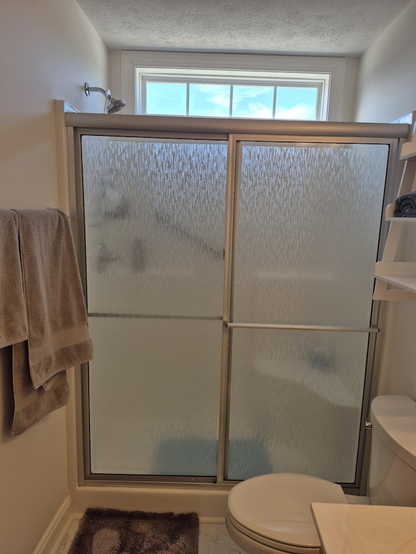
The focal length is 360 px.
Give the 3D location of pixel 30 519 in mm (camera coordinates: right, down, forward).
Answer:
(-673, 921, 1358)

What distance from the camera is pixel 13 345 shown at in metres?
1.14

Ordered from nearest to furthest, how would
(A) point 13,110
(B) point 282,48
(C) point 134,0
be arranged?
1. (A) point 13,110
2. (C) point 134,0
3. (B) point 282,48

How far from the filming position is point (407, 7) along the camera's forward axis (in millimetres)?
1513

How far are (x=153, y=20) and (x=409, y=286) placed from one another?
161cm

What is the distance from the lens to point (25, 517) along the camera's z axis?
1.32 metres

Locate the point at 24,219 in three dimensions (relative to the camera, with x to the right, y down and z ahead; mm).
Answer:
(-574, -179, 1118)

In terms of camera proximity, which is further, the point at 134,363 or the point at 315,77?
the point at 315,77

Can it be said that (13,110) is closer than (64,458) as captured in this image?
Yes

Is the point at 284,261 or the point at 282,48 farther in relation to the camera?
the point at 282,48

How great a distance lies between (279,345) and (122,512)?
3.68 feet

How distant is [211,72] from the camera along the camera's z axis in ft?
6.88

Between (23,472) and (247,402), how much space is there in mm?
961

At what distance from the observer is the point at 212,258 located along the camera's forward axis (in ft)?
5.24

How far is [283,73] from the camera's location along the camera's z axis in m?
2.09

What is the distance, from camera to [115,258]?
161 centimetres

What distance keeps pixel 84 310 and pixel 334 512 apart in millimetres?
1072

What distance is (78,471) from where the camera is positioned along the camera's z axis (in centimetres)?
175

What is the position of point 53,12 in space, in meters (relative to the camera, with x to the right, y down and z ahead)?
(-0.58, -1.00, 1.34)

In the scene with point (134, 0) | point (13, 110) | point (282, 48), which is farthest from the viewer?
point (282, 48)

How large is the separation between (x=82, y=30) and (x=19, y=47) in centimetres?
64

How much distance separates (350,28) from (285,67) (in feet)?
1.38

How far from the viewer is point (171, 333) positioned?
1.67 meters
